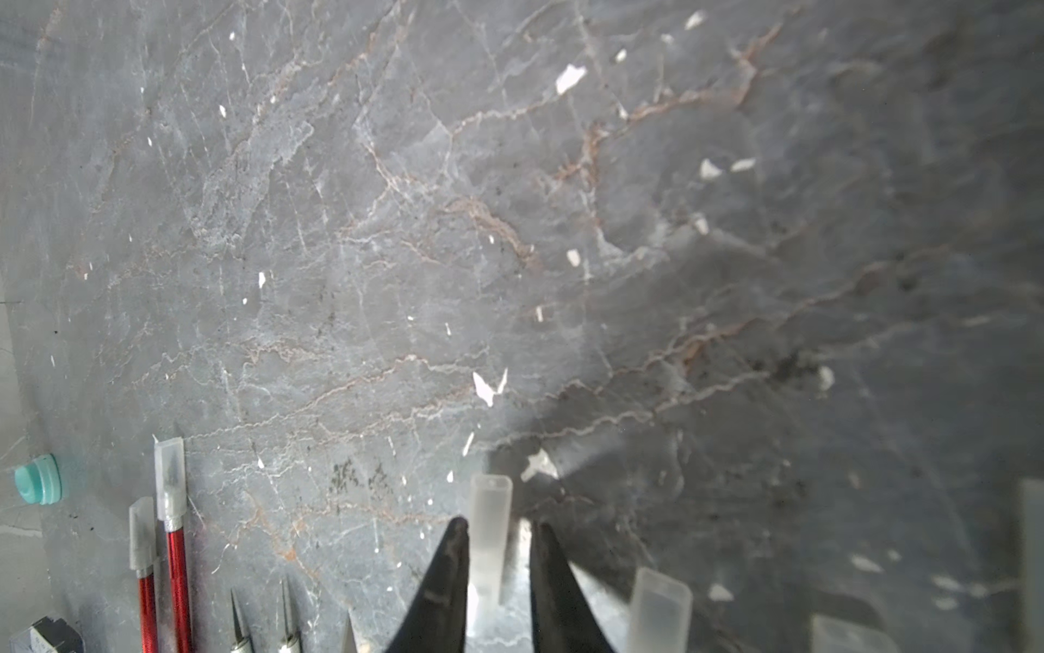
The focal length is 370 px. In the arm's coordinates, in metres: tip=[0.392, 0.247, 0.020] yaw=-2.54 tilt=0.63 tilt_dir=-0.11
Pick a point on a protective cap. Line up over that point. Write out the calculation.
Protective cap: pixel (489, 508)
Going straight down, the gripper lands at: (519, 518)
Gap right in the image ≈ -0.010 m
Gap up in the image ≈ 0.000 m
Image right, in the arm's axes = (cos(yaw), sin(yaw)) = (cos(-2.54), sin(-2.54)) = (-0.824, -0.566)
Image up, in the arm's axes = (-sin(yaw), cos(yaw)) = (0.566, -0.824)
Move = gap right · image right + gap up · image up = -0.010 · (-0.824, -0.566) + 0.000 · (0.566, -0.824) = (0.008, 0.006) m
Goal = tip + move = (0.392, 0.247) + (0.008, 0.006) = (0.400, 0.253) m
Length of the move = √(0.008² + 0.006²) = 0.010 m
Already lined up (within 0.02 m)? 0.010 < 0.02, so yes
